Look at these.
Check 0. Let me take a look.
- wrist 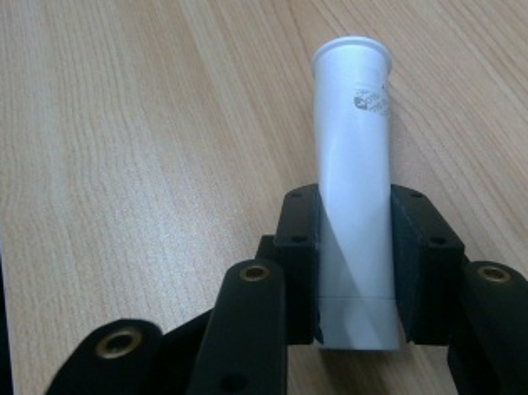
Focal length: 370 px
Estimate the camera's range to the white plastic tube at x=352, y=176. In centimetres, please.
Approximately 8.9 cm.
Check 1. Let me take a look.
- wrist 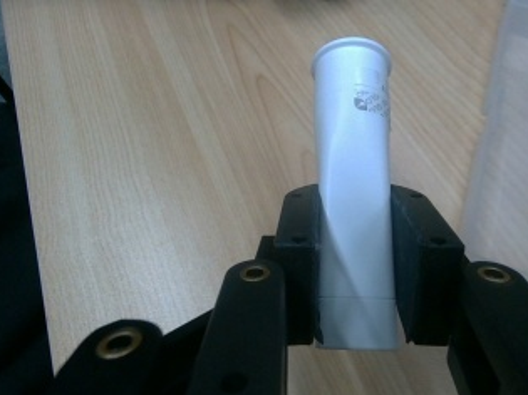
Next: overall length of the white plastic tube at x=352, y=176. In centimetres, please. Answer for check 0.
Roughly 7.8 cm.
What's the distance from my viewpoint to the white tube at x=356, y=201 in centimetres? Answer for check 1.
9.7 cm or so.
